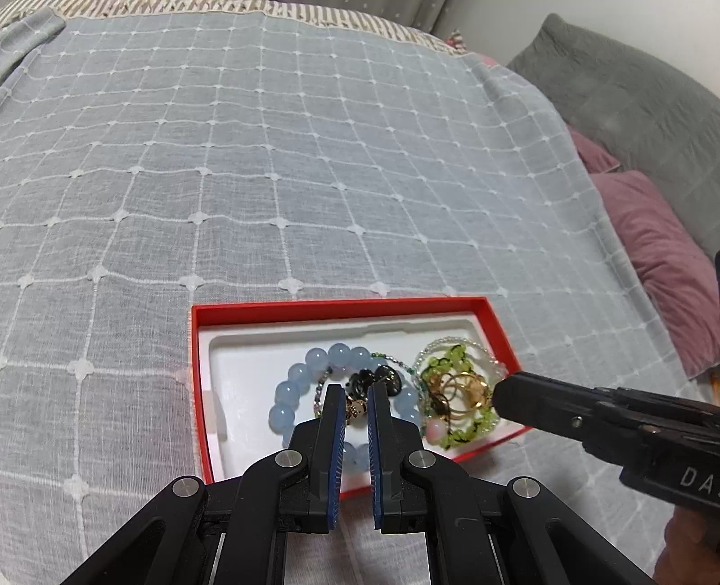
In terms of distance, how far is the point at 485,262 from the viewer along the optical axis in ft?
1.14

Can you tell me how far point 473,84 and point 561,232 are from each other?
0.42m

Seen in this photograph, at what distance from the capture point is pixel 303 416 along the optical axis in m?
0.15

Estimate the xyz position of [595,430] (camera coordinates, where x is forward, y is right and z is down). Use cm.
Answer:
(8.9, 8.5, 4.6)

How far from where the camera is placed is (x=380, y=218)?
0.33 m

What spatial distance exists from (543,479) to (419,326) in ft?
0.53

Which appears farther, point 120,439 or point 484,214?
point 484,214

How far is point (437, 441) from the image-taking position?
0.521 ft

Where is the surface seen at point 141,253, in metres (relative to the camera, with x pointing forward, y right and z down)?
(0.203, -0.164, -0.036)

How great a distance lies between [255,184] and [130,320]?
18.3cm

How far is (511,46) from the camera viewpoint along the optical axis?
1.19m

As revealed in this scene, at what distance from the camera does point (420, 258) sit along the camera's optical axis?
31.1 cm

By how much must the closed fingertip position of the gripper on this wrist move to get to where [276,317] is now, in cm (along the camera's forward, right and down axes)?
(2.9, -4.1, -2.7)

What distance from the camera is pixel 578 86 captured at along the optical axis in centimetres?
83.0

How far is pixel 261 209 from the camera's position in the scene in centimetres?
27.5

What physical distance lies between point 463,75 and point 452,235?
1.818 feet

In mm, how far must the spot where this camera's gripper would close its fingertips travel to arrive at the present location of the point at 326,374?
32

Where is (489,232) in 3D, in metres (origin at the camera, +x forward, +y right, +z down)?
(0.395, 0.167, -0.089)

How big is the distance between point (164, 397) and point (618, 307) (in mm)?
575

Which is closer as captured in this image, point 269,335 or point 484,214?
point 269,335

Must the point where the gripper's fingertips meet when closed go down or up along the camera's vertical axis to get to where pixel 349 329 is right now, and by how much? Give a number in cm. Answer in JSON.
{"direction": "up", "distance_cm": 2.0}

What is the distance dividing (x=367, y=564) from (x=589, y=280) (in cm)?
48.2

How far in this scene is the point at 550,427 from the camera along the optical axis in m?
0.11

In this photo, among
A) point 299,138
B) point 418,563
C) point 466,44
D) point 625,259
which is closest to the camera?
point 418,563

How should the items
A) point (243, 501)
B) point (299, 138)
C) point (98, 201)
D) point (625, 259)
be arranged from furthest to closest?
point (625, 259), point (299, 138), point (98, 201), point (243, 501)

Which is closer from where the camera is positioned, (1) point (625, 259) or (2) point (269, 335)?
(2) point (269, 335)

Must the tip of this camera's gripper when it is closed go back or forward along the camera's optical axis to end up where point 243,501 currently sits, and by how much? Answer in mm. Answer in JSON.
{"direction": "back", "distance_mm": 69}
